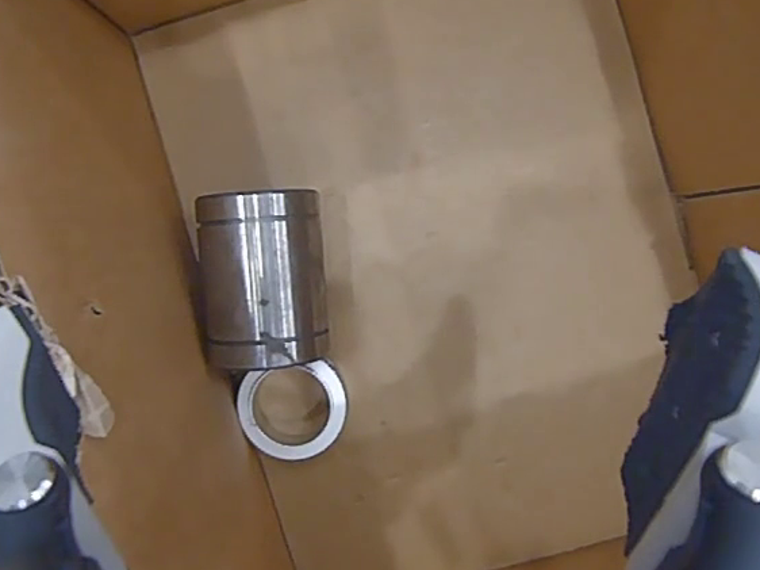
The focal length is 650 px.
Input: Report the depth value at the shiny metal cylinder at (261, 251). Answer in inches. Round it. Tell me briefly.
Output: The camera is separated from the shiny metal cylinder at (261, 251) by 10 inches.
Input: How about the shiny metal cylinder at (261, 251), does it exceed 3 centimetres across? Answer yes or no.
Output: Yes
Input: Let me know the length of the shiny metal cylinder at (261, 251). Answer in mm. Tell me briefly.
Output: A ruler laid along the shiny metal cylinder at (261, 251) would read about 68 millimetres.
